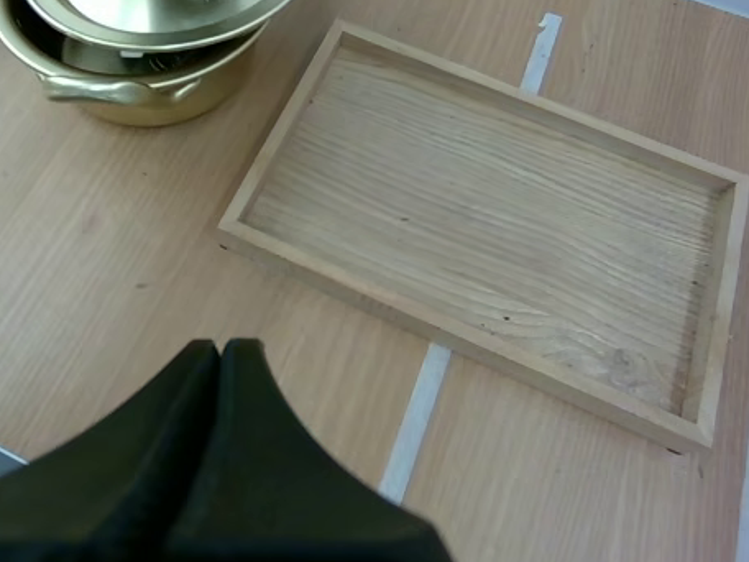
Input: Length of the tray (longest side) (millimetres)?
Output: The actual length of the tray is close to 260 mm.
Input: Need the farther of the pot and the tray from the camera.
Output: Of the pot and the tray, the camera is farther from the tray.
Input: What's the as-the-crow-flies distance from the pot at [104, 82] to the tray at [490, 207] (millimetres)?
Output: Measured point to point, the pot and the tray are 220 mm apart.
